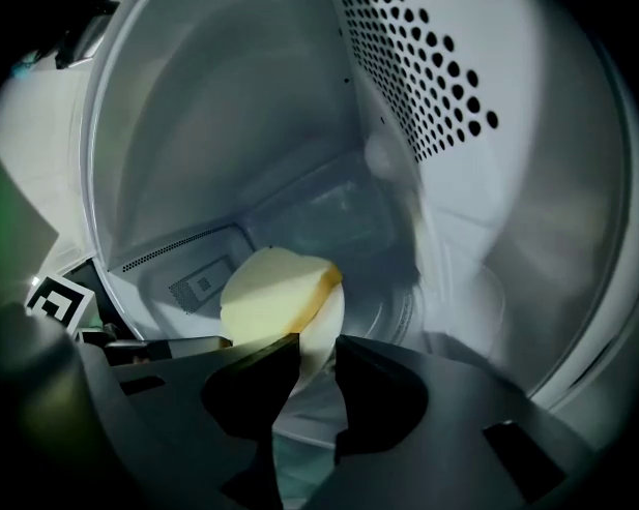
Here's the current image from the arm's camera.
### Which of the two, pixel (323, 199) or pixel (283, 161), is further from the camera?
pixel (323, 199)

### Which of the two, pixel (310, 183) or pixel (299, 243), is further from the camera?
pixel (299, 243)

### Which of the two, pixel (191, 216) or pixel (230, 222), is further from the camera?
pixel (230, 222)

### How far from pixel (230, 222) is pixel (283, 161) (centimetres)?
~17.7 cm

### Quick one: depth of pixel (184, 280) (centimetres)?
~20.6 cm

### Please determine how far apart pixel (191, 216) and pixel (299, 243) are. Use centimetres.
~19.1 cm

